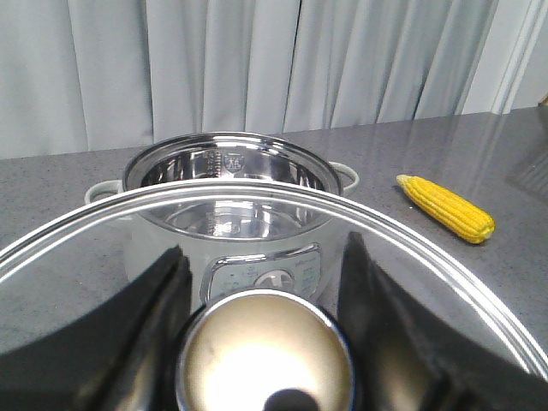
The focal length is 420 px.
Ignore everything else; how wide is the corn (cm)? 5.1
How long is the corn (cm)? 18.1
